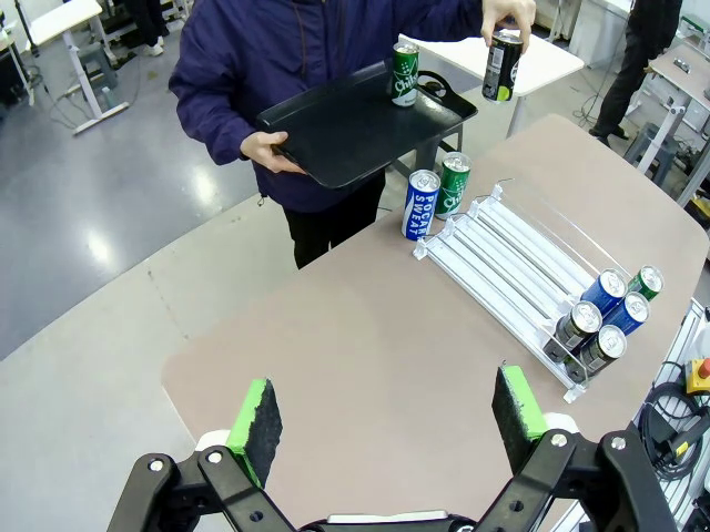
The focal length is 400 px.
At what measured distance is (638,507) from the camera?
0.213ft

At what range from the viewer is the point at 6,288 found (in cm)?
163.7

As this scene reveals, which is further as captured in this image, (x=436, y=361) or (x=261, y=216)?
(x=261, y=216)

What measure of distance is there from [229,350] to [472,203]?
0.52 metres

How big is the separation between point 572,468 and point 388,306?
57.0cm

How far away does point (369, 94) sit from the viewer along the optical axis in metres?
0.80

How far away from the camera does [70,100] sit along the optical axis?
2.66 metres

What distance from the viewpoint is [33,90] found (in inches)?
112.22

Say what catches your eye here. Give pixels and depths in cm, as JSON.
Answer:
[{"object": "green can", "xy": [405, 74], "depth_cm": 71.6}]

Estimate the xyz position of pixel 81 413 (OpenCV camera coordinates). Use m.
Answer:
(-1.135, 0.599, 1.330)

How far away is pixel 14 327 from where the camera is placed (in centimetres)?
151.6

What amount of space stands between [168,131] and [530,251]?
2367mm

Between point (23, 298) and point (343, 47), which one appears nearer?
point (343, 47)

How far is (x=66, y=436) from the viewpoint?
1267 mm

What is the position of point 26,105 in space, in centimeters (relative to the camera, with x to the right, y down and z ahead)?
(-319.3, -160.3, 272.0)

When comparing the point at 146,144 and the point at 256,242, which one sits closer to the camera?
the point at 256,242

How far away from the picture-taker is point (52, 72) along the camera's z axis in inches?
117.58

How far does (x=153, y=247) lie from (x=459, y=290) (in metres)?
1.61
